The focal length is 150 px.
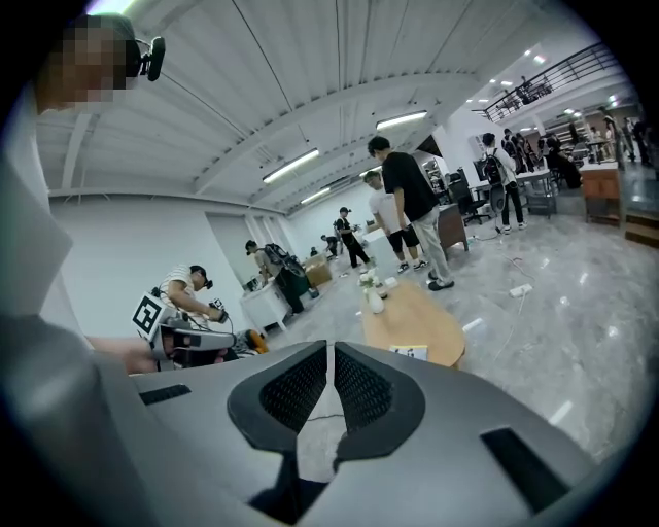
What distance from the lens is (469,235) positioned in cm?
222.9

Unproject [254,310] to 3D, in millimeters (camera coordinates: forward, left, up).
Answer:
(2181, 1160, -699)

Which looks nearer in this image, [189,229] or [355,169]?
[189,229]

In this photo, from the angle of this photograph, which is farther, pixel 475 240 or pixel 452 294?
pixel 475 240

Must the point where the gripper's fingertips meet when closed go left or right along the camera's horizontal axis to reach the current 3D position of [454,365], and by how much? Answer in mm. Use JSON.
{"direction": "right", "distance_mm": 495}

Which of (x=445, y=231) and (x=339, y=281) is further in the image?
(x=339, y=281)

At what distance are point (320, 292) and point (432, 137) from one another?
5.449 metres

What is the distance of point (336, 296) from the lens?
267.1 centimetres

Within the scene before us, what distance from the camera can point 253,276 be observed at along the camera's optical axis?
2.923 m

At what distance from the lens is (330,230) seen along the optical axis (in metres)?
4.691

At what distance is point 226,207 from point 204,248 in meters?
1.238

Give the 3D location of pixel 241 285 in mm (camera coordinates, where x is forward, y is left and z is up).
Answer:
(2482, 1560, -369)

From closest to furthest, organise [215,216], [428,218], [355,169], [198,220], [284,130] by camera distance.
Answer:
[428,218], [284,130], [198,220], [215,216], [355,169]

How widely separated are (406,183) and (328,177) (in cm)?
375.3

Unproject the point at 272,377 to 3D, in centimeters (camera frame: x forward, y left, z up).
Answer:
(6.1, 2.7, -5.3)

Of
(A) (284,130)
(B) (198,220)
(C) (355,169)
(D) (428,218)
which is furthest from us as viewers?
(C) (355,169)

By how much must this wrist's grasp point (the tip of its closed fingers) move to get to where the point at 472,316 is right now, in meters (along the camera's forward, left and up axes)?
(0.879, -1.162, -0.375)

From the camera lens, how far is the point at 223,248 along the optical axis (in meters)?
2.411

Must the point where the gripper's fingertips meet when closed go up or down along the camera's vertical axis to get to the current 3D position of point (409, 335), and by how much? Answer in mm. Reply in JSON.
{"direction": "down", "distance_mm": 311}

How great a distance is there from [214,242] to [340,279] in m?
2.519

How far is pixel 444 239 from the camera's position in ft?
6.157

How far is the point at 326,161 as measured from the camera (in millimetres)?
3224

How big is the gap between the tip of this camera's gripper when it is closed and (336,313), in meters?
2.155

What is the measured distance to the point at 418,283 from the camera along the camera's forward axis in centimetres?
182.8

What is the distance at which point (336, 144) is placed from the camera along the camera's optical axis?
289.5cm

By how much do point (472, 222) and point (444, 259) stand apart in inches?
92.80

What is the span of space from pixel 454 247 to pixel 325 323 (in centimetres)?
235.5
